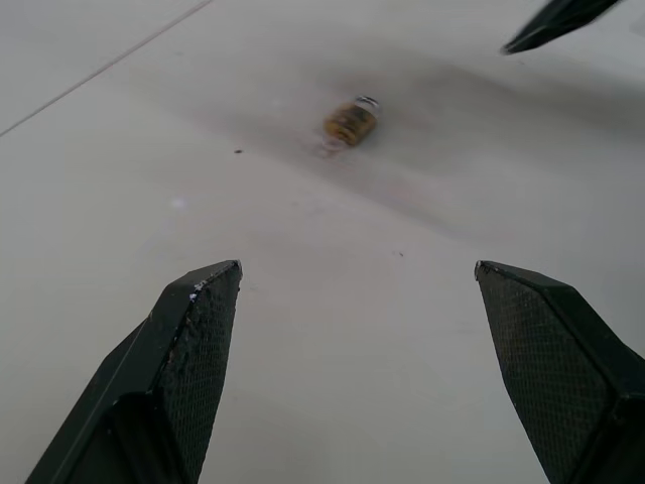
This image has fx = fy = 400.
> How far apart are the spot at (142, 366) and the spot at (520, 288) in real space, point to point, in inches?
2.8
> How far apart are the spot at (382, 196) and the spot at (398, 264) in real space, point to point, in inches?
1.8
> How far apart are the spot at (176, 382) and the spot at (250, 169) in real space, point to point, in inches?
6.1
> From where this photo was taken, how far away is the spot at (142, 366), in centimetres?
6.0
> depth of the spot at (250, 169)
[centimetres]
20.5
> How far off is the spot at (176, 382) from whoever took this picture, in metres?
0.063
